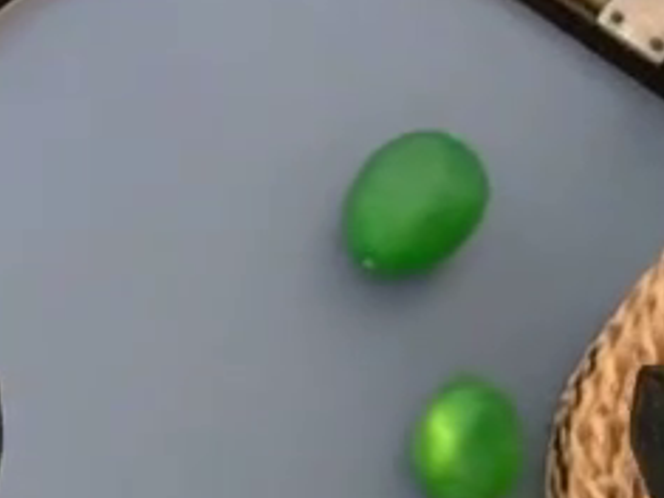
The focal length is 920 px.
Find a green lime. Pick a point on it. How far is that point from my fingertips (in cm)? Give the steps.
Where the fingertips would meet: pixel (315, 410), depth ≈ 11.0 cm
Green lime: pixel (413, 207), depth ≈ 46.4 cm
Forward = object depth − fingertip depth = 46.4 − 11.0 = 35.4 cm
Right of the fingertips ≈ 8.3 cm
Down from the fingertips ≈ -4.0 cm
Distance = √(forward² + right² + down²) = √(35.4² + 8.3² + (-4.0)²) = 36.6 cm
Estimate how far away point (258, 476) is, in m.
0.441
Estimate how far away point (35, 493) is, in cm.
42.1
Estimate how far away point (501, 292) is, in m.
0.509
